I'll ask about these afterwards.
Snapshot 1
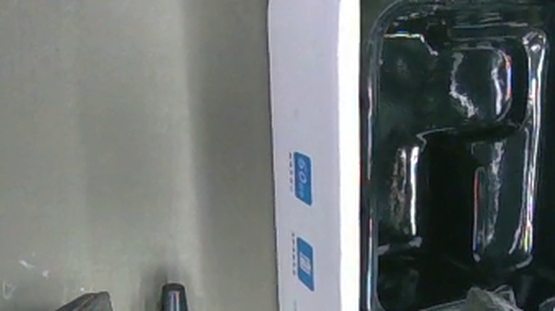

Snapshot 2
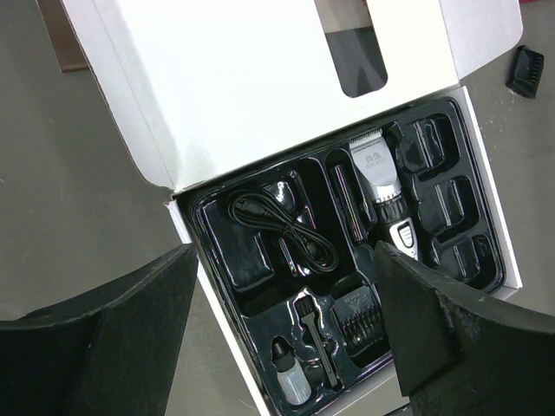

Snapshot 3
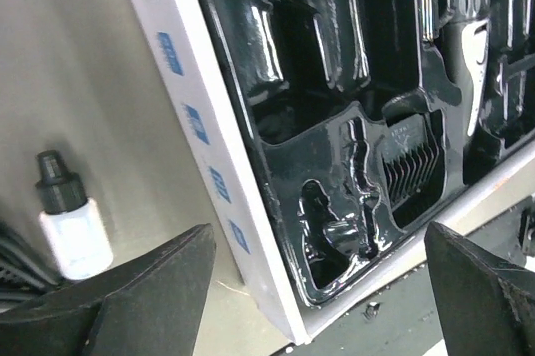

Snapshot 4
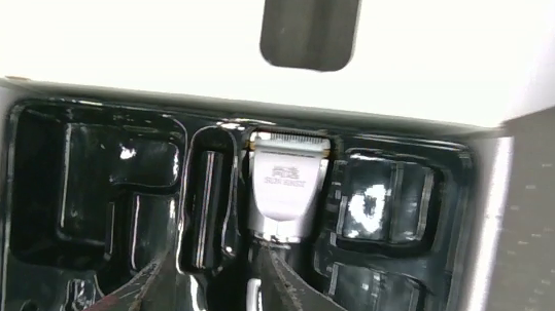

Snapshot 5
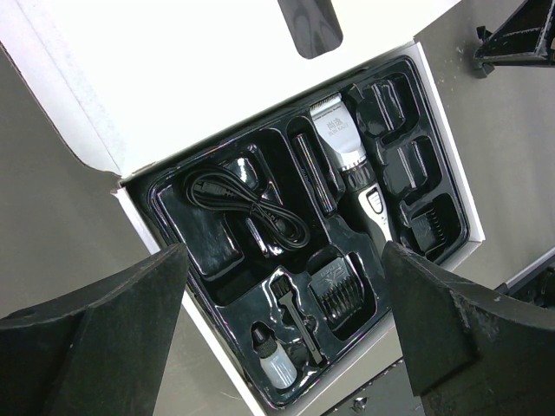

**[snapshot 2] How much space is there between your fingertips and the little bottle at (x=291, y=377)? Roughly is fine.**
16cm

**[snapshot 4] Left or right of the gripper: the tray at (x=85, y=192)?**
left

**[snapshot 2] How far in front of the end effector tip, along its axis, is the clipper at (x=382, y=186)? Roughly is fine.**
12cm

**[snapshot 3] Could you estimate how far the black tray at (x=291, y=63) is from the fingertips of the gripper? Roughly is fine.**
9cm

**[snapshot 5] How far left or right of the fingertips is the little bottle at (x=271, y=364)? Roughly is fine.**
left: 1cm

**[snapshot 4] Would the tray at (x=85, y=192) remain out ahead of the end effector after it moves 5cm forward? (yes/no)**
yes

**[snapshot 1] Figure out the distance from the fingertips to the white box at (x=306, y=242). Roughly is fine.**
6cm

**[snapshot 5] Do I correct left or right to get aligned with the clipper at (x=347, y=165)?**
right

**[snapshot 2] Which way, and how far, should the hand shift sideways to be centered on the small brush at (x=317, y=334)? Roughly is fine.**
right: 3cm

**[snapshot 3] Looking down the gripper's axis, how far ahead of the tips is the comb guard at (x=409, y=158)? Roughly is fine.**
8cm

